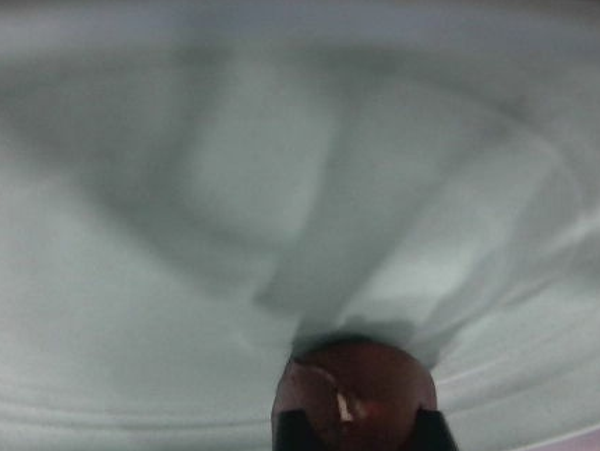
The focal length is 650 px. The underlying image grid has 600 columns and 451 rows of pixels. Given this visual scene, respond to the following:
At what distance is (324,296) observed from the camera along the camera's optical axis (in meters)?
0.13

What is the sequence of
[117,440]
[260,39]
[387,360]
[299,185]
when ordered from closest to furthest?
[260,39] → [299,185] → [387,360] → [117,440]

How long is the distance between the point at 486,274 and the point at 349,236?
3.6 centimetres

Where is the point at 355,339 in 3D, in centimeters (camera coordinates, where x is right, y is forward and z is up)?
(1.3, 15.2, -2.7)

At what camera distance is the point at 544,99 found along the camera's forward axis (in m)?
0.08

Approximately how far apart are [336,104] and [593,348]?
0.325ft

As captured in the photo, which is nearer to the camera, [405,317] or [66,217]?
[66,217]

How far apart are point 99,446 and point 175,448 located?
0.072 ft

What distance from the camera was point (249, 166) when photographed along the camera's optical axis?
0.306 ft

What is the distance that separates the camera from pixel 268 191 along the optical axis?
99 millimetres

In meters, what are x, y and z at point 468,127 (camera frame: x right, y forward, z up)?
(0.024, 0.090, 0.014)

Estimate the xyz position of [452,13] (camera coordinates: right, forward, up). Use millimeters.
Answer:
(16, 69, 23)

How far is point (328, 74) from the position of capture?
77mm

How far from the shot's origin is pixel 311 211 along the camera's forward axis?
0.10m

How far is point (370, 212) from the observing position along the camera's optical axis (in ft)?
0.35

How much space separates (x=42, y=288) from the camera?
0.387 feet

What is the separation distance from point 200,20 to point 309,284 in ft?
0.24

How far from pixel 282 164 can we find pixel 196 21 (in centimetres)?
3.4

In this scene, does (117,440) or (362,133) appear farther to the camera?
(117,440)

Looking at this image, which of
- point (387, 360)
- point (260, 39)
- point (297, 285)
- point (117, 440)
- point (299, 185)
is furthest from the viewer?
point (117, 440)

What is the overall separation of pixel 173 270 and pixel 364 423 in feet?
0.18

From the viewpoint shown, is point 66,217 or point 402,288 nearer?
point 66,217

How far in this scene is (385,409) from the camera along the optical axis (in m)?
0.14
